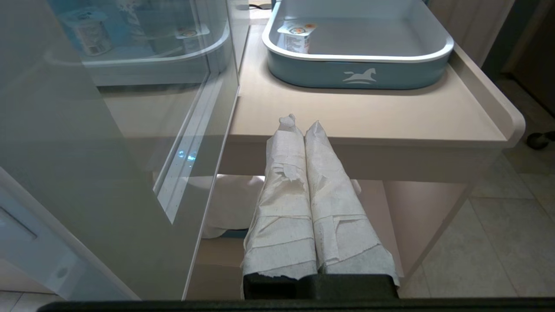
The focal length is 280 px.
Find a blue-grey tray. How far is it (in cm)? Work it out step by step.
Location: (359, 71)
Endpoints: (263, 44), (452, 44)
Apparent size = 452 − 263 = 189 px
Real size ≈ 33.4 cm
Depth = focal length × real size ÷ apparent size = 280 × 33.4 ÷ 189 = 49.5 cm
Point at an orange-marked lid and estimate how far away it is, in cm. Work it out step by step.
Location: (295, 37)
Endpoints: (279, 33), (309, 39)
Apparent size = √((309 − 279)² + (39 − 33)²) = 31 px
Real size ≈ 5.9 cm
Depth = focal length × real size ÷ apparent size = 280 × 5.9 ÷ 31 = 53.3 cm
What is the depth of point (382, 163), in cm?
44.7
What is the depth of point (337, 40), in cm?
65.5
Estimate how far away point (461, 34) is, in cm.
96.0
